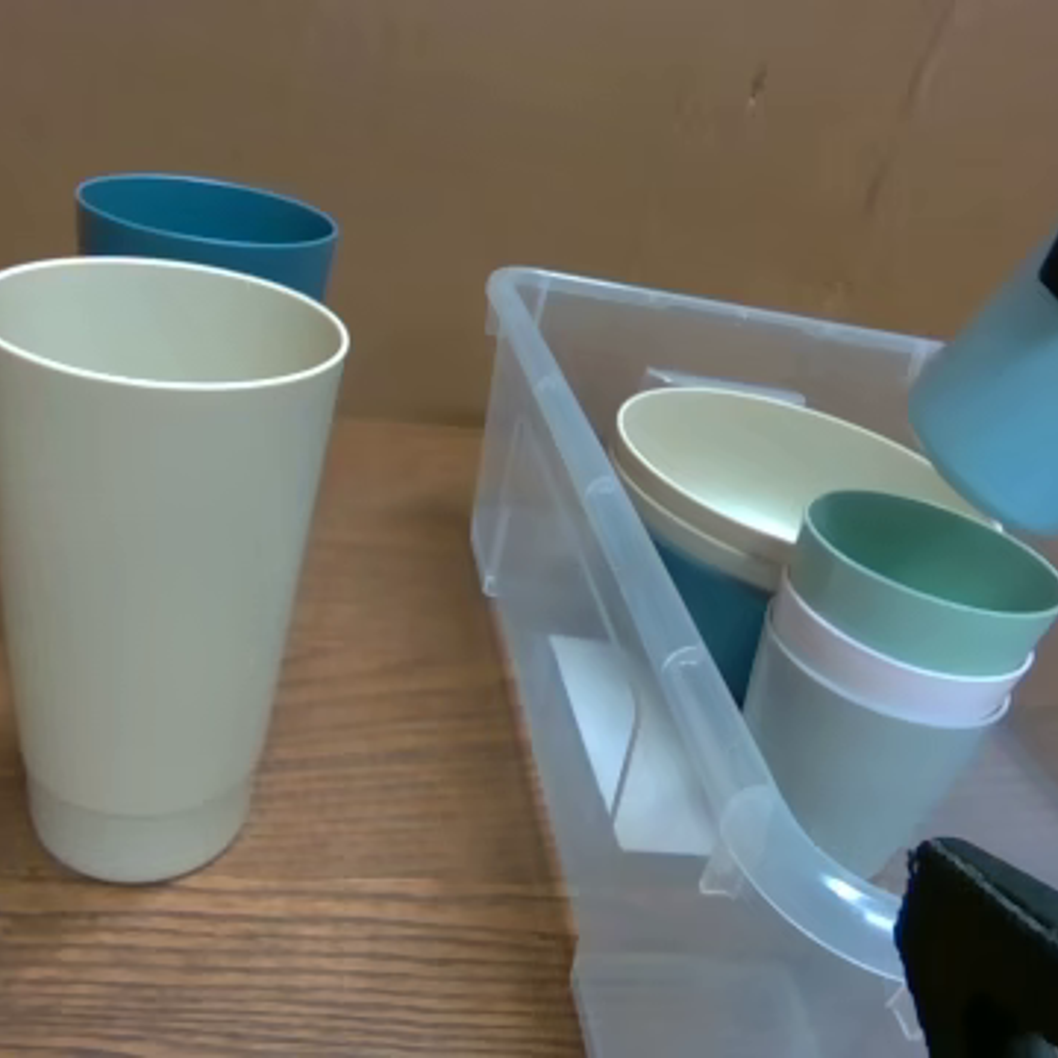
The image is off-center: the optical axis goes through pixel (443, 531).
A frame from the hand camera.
**Question:** Please provide the camera-relative position of the cream tumbler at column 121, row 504 as an (x, y, z) triple in m, using the convention x right, y down, z forward.
**Answer:** (-0.071, -0.006, 0.210)

